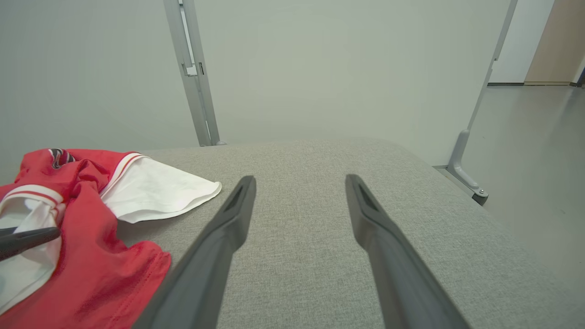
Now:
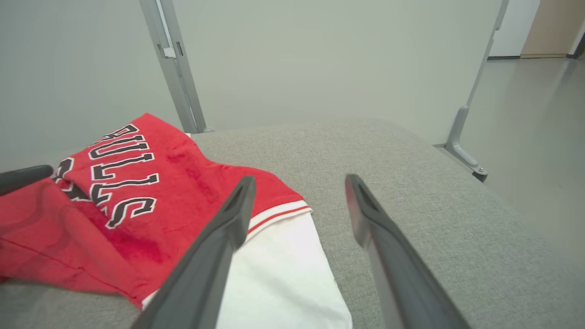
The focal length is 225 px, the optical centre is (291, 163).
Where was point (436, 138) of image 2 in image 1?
[437, 160]
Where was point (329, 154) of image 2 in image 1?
[334, 169]
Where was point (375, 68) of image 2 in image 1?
[379, 92]
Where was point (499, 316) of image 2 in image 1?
[479, 312]
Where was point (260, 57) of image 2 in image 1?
[273, 78]
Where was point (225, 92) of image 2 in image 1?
[239, 108]
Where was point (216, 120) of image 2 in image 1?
[229, 134]
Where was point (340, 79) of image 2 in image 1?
[347, 101]
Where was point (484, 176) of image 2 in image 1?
[485, 198]
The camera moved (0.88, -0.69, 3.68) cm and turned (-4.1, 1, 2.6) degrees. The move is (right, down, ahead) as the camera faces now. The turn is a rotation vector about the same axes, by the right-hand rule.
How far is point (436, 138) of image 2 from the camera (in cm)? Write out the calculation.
Same point in image 1: (437, 160)
Lens distortion: small
Corrected for the turn = (437, 160) rotated by (4.1, -1, -2.6) degrees = (431, 137)
Parallax in x = 431 - 436 = -5 px, too small to triangulate
Depth ≈ 92.4 cm
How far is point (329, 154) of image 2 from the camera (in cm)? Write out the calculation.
Same point in image 1: (334, 169)
Lens distortion: small
Corrected for the turn = (334, 169) rotated by (4.1, -1, -2.6) degrees = (330, 151)
Parallax in y = 151 - 154 = -3 px, too small to triangulate
Depth ≈ 34.3 cm
